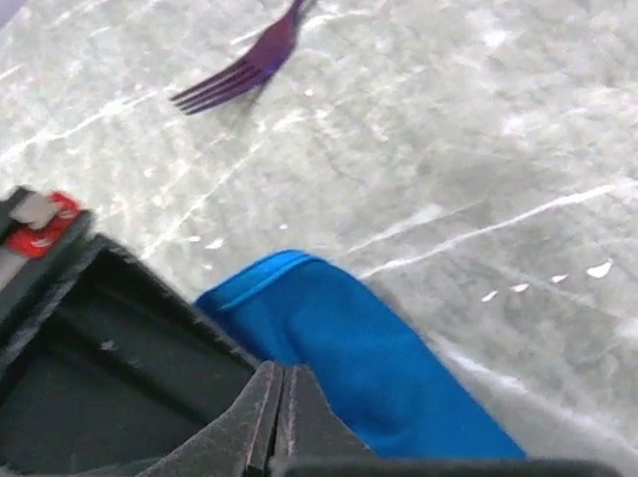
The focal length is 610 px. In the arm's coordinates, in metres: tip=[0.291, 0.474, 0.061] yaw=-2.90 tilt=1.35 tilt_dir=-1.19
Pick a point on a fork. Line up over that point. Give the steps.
Fork: at (249, 72)
Spot straight below the gripper: (376, 415)
Offset right in the picture ≈ -0.048 m
Offset up in the picture ≈ 0.156 m
Picture right, in the arm's axes = (cos(yaw), sin(yaw)) = (cos(-2.90), sin(-2.90)) = (-0.971, -0.239)
Picture up, in the arm's axes = (-sin(yaw), cos(yaw)) = (0.239, -0.971)
Move = offset right * picture right + offset up * picture up = -0.048 * (-0.971, -0.239) + 0.156 * (0.239, -0.971) = (0.084, -0.140) m
Goal = tip + move = (0.291, 0.474) + (0.084, -0.140) = (0.375, 0.334) m
Length of the move = sqrt(0.084^2 + (-0.140)^2) = 0.163 m
Lined up already (within 0.02 m)? 0.163 >= 0.02, so no
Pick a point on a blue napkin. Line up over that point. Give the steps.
Blue napkin: at (294, 306)
Spot straight below the gripper: (376, 415)
Offset right in the picture ≈ -0.007 m
Offset up in the picture ≈ 0.025 m
Picture right, in the arm's axes = (cos(yaw), sin(yaw)) = (cos(-2.90), sin(-2.90)) = (-0.971, -0.239)
Picture up, in the arm's axes = (-sin(yaw), cos(yaw)) = (0.239, -0.971)
Move = offset right * picture right + offset up * picture up = -0.007 * (-0.971, -0.239) + 0.025 * (0.239, -0.971) = (0.013, -0.023) m
Goal = tip + move = (0.291, 0.474) + (0.013, -0.023) = (0.304, 0.451) m
Length of the move = sqrt(0.013^2 + (-0.023)^2) = 0.026 m
Lined up already (within 0.02 m)? 0.026 >= 0.02, so no
